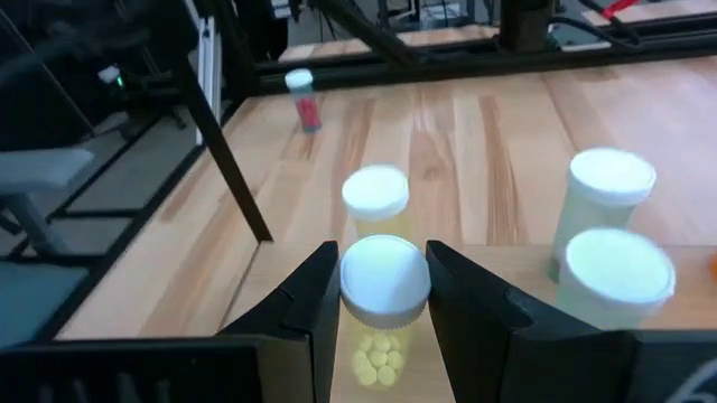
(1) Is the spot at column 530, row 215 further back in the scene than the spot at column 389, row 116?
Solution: no
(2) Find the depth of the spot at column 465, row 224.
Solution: 10.4 inches
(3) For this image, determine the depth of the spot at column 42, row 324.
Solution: 10.3 inches
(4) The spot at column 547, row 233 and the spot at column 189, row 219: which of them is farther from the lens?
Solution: the spot at column 189, row 219
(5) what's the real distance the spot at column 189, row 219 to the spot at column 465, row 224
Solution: 9.2 inches
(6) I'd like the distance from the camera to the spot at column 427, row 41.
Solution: 20.9 inches
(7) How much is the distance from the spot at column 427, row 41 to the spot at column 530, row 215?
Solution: 14.4 inches
